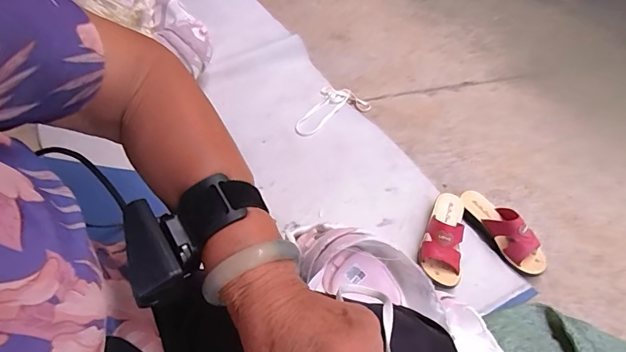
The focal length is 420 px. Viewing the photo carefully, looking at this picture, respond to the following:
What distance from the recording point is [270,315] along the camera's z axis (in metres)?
0.23

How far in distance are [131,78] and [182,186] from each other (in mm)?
82

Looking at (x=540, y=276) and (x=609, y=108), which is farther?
(x=609, y=108)

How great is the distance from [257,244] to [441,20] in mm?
1543

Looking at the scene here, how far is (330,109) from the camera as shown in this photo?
1.20 meters

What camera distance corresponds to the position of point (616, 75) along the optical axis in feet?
5.09

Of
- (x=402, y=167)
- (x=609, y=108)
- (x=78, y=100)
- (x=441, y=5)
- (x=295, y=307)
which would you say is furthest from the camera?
(x=441, y=5)

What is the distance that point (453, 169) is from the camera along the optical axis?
1074mm

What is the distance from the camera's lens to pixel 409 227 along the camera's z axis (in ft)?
3.09

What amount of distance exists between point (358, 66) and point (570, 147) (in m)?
0.66

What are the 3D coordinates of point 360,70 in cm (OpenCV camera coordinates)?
(14.8, -32.7, 130.9)

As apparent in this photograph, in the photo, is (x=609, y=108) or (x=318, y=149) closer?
(x=318, y=149)

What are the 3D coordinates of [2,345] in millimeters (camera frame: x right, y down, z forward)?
(-139, 76, 182)

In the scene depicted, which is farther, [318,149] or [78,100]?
[318,149]

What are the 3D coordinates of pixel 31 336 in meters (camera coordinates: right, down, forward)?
(-0.133, 0.076, 0.193)

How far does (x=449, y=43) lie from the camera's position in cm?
146.8

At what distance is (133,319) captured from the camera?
30.8cm

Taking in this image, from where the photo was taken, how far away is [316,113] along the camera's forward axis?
118.5cm

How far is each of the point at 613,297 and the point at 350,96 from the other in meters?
0.80

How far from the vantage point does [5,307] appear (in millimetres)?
183

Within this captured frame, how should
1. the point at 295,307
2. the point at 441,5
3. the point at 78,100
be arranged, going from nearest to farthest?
the point at 295,307
the point at 78,100
the point at 441,5

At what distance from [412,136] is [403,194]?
22.5cm

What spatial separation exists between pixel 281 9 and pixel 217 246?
56.53 inches
